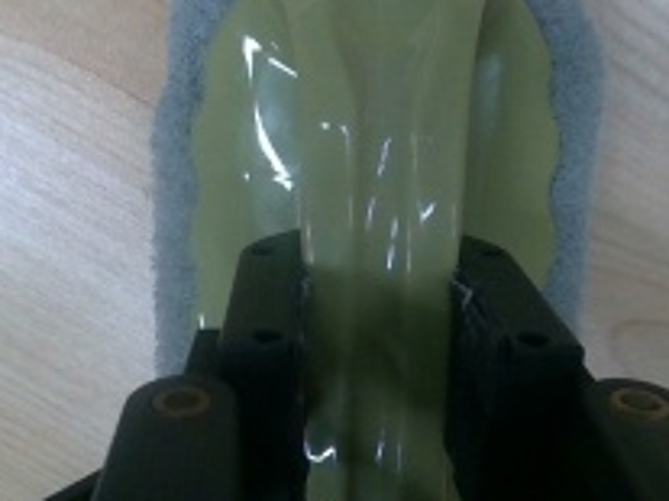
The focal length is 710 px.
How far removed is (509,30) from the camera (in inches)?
4.22

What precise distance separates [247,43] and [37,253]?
0.255 ft

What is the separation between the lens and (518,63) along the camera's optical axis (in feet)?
0.361

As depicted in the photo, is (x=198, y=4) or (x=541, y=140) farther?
(x=198, y=4)

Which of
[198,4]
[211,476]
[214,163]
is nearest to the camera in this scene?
[211,476]

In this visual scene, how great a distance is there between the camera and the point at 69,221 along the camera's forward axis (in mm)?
147

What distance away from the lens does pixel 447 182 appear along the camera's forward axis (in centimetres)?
9.2

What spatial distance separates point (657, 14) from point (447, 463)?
10.2 cm

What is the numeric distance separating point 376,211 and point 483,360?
23 millimetres

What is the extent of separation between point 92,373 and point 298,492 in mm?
86

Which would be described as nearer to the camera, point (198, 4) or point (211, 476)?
point (211, 476)

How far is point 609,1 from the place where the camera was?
0.142m

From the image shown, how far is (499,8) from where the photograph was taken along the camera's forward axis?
0.343 ft

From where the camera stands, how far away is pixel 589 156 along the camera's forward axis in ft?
0.482

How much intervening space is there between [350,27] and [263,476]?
0.057 metres

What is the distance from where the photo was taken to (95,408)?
15.4cm

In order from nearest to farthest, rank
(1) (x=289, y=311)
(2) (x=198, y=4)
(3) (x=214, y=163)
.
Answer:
1. (1) (x=289, y=311)
2. (3) (x=214, y=163)
3. (2) (x=198, y=4)

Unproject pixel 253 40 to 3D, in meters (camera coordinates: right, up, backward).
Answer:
(-0.011, 0.029, -0.097)

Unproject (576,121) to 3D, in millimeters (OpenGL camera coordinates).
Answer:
(49, 26, -146)

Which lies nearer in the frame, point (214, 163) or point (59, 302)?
point (214, 163)

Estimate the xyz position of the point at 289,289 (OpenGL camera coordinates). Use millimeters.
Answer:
(-6, -5, -86)

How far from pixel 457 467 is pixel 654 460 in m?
0.028

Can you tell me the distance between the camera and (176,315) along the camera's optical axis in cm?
15.1
